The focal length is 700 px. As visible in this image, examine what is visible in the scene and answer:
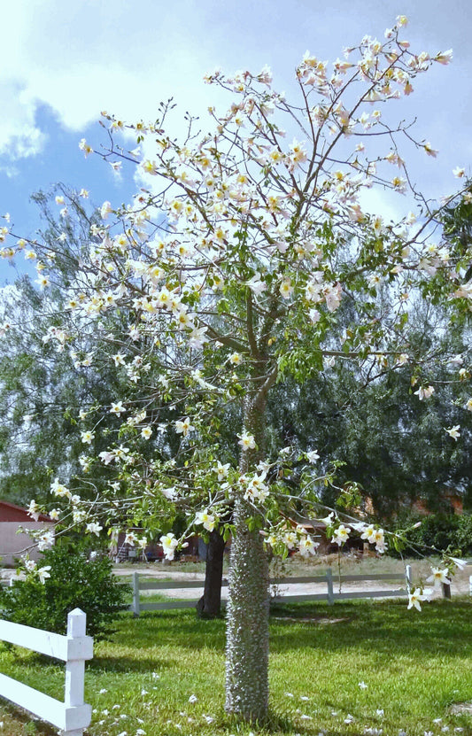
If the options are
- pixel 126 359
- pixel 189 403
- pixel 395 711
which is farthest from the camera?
pixel 126 359

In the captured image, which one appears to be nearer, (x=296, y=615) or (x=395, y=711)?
(x=395, y=711)

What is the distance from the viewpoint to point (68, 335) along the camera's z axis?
670 centimetres

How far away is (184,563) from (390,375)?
2245 cm

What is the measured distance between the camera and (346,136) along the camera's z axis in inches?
230

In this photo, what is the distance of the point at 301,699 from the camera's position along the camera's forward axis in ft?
22.8

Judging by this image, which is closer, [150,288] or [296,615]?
[150,288]

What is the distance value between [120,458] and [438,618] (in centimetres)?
1010

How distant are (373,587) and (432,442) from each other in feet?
33.5

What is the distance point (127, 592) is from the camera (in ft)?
33.9

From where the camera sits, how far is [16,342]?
1309 centimetres

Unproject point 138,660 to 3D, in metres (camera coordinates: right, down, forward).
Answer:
(-1.27, 3.82, 9.09)

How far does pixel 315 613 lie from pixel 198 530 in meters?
10.7

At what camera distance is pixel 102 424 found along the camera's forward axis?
12.7 meters

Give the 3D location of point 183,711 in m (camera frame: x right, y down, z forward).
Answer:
(-0.47, 3.06, 6.21)

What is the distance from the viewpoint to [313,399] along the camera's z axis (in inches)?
505

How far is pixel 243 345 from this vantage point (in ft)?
21.6

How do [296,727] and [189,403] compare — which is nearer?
[296,727]

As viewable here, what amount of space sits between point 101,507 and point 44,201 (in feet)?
28.6

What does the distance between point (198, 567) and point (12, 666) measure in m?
21.1

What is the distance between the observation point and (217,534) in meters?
13.9

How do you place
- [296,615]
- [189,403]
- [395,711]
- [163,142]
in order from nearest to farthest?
[163,142], [395,711], [189,403], [296,615]

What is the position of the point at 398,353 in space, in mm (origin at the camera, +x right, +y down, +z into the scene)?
(1362, -118, 5816)
